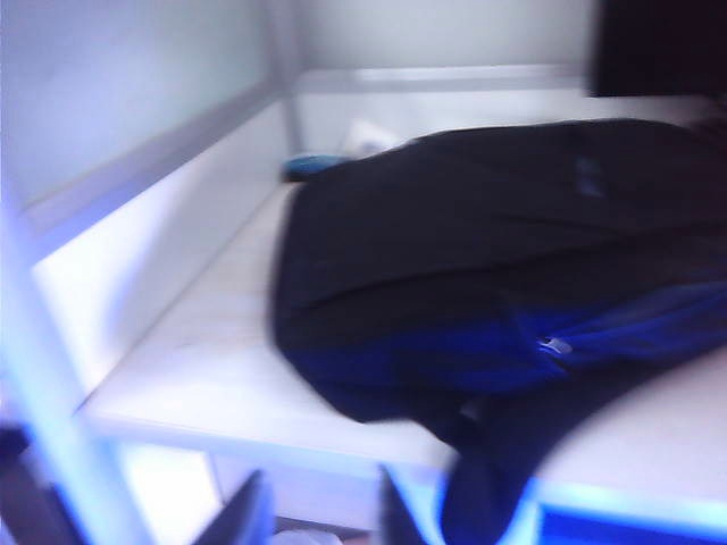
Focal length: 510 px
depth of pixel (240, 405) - 43 centimetres.
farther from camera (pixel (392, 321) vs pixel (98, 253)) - Pixel (98, 253).
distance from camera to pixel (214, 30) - 62 centimetres.
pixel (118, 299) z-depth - 47 centimetres.
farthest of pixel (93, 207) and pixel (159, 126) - Pixel (159, 126).
